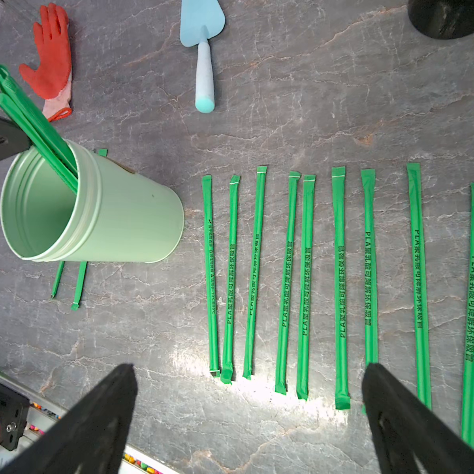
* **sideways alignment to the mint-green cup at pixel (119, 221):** 131 mm to the left.
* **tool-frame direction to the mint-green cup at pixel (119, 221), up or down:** Down.
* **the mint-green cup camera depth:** 270 mm.
